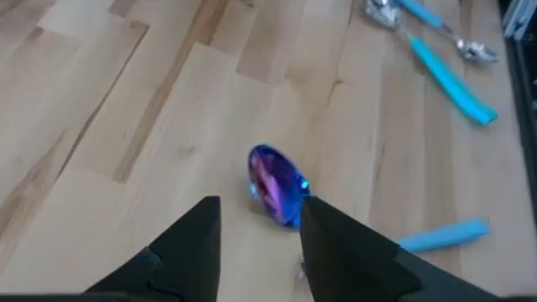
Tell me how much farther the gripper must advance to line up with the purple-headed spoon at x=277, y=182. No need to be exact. 154 millimetres
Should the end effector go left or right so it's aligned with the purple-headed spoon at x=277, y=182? right
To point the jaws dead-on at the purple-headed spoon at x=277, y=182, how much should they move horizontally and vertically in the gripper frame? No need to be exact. right 25 millimetres, then down 64 millimetres
